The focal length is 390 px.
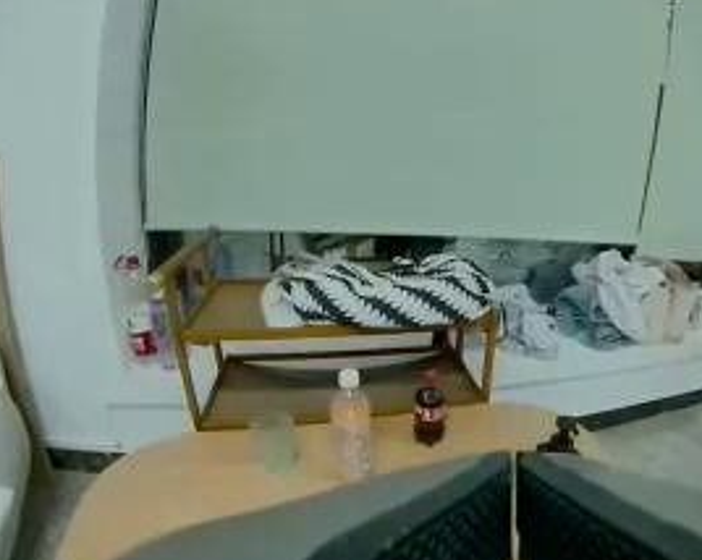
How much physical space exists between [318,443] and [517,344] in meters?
0.76

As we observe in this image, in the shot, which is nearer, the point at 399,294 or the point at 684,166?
the point at 399,294

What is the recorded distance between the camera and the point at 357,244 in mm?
1389

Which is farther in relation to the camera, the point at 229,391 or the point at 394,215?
the point at 394,215

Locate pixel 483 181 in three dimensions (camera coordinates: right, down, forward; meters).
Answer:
(0.409, -0.321, 1.209)

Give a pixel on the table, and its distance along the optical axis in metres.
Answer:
(174, 501), 0.680 metres

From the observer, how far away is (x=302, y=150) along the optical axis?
3.922ft

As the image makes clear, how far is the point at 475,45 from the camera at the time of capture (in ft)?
3.54

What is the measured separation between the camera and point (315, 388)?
1.03 metres

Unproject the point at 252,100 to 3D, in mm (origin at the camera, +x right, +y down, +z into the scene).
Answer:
(-307, -507, 1156)

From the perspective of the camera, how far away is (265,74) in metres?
1.13

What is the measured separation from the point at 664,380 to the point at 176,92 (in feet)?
6.71

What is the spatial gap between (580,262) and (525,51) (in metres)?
0.87

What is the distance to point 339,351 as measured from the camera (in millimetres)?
1203

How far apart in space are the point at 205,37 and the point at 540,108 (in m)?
1.05

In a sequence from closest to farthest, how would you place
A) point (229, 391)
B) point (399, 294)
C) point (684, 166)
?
point (399, 294) → point (229, 391) → point (684, 166)

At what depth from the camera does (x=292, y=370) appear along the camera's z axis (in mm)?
1126

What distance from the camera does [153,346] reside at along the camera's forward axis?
121.2 centimetres
